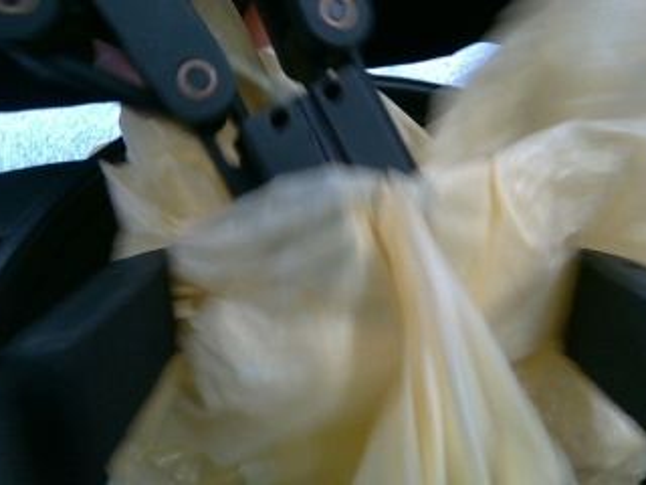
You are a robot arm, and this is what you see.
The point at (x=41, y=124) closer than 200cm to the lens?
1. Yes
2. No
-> 1.
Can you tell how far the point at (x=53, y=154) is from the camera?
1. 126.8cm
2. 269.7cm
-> 1.
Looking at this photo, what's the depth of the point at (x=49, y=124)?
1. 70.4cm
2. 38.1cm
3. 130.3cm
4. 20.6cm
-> 3.
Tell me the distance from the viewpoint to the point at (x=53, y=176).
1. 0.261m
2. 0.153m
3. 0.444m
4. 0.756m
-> 3.
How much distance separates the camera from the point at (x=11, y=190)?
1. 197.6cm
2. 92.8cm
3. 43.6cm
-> 3.
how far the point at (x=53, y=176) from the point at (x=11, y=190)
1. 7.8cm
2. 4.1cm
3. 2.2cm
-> 2.
